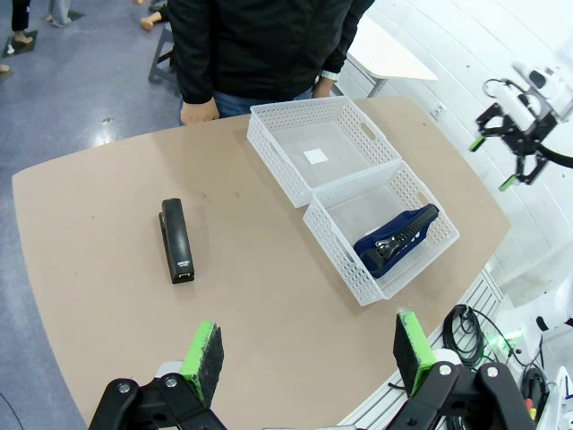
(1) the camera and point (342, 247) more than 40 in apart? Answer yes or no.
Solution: no
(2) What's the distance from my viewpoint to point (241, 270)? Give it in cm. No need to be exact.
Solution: 49 cm
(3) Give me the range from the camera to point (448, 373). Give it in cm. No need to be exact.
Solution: 9 cm
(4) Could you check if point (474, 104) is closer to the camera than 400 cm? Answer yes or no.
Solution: yes
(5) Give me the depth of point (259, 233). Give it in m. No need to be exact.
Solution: 0.53 m
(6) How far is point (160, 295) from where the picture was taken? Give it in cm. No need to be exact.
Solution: 42 cm
